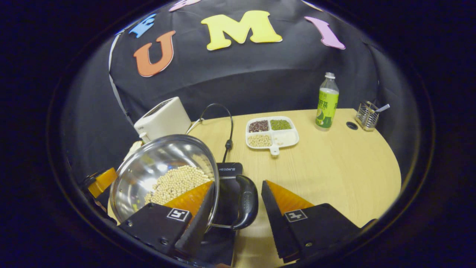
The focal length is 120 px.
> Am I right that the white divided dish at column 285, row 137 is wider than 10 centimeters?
yep
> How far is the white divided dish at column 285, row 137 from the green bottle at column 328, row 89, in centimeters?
~21.4 centimeters
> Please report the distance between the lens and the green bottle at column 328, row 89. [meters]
~0.244 meters
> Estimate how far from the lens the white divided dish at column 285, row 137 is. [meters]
~0.333 meters
